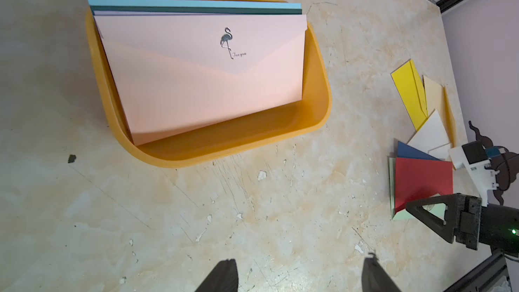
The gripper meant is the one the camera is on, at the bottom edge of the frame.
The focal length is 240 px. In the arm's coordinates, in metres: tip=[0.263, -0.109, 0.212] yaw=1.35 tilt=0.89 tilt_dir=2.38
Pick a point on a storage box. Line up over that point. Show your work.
Storage box: at (210, 153)
Spot straight below the gripper: (196, 231)
Offset right in the image ≈ -0.007 m, ignoring height (the point only appears right of the landing spot because of the viewpoint)
Offset up in the image ≈ 0.070 m
Image right, in the arm's axes = (cos(yaw), sin(yaw)) = (cos(1.35), sin(1.35)) = (0.219, 0.976)
Image up, in the arm's axes = (-sin(yaw), cos(yaw)) = (-0.976, 0.219)
Move = offset right × image right + offset up × image up = -0.007 × (0.219, 0.976) + 0.070 × (-0.976, 0.219) = (-0.070, 0.008) m
Target = tip + move = (0.263, -0.109) + (-0.070, 0.008) = (0.193, -0.101) m
Distance to move = √((-0.070)² + 0.008²) = 0.070 m
Lined up before the move (within 0.02 m)? 0.070 ≥ 0.02, so no
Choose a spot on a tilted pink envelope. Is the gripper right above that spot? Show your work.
Tilted pink envelope: at (203, 83)
Spot straight below the gripper: (196, 231)
Offset right in the image ≈ -0.016 m, ignoring height (the point only appears right of the landing spot because of the viewpoint)
Offset up in the image ≈ 0.144 m
Image right, in the arm's axes = (cos(yaw), sin(yaw)) = (cos(1.35), sin(1.35)) = (0.219, 0.976)
Image up, in the arm's axes = (-sin(yaw), cos(yaw)) = (-0.976, 0.219)
Move = offset right × image right + offset up × image up = -0.016 × (0.219, 0.976) + 0.144 × (-0.976, 0.219) = (-0.144, 0.016) m
Target = tip + move = (0.263, -0.109) + (-0.144, 0.016) = (0.119, -0.093) m
Distance to move = √((-0.144)² + 0.016²) = 0.145 m
Lined up (within 0.02 m)? 0.145 ≥ 0.02, so no
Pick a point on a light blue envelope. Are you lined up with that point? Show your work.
Light blue envelope: at (191, 3)
Spot straight below the gripper: (196, 231)
Offset right in the image ≈ -0.039 m
Offset up in the image ≈ 0.201 m
Image right, in the arm's axes = (cos(yaw), sin(yaw)) = (cos(1.35), sin(1.35)) = (0.219, 0.976)
Image up, in the arm's axes = (-sin(yaw), cos(yaw)) = (-0.976, 0.219)
Move = offset right × image right + offset up × image up = -0.039 × (0.219, 0.976) + 0.201 × (-0.976, 0.219) = (-0.205, 0.006) m
Target = tip + move = (0.263, -0.109) + (-0.205, 0.006) = (0.058, -0.103) m
Distance to move = √((-0.205)² + 0.006²) = 0.205 m
Lined up (within 0.02 m)? 0.205 ≥ 0.02, so no
